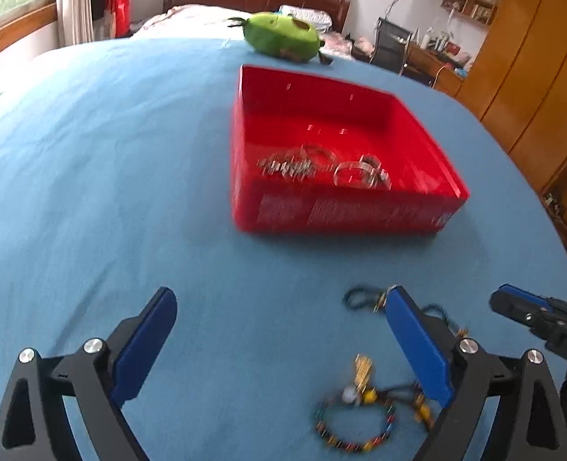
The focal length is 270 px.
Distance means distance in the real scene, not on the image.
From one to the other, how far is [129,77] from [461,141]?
0.711 m

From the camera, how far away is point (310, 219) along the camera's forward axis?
0.234m

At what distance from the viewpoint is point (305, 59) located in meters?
0.535

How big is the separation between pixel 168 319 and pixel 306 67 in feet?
1.936

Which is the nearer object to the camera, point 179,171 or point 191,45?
point 179,171

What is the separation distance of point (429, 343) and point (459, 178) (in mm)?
267

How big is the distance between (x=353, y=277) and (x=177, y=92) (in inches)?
14.24

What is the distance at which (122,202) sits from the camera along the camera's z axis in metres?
0.225

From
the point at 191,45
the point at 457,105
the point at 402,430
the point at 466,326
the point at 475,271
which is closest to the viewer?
the point at 402,430

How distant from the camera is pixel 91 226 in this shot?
0.202 meters

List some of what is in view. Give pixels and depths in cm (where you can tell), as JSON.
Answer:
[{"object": "green avocado plush toy", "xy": [280, 36], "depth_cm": 48.0}, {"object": "beaded bracelet", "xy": [351, 427]}, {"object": "red tray", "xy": [342, 211], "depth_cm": 23.1}, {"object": "dark cord necklace", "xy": [362, 297]}]

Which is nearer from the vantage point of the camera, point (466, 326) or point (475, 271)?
point (466, 326)

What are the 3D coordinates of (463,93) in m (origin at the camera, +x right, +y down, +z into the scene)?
(1.474, -1.095, 1.641)

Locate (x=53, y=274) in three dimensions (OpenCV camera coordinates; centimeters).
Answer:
(-19.4, 4.0, 16.7)

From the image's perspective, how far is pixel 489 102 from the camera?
1401 mm

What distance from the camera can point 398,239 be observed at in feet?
0.913

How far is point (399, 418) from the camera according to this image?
0.552ft

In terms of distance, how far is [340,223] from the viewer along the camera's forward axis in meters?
0.245
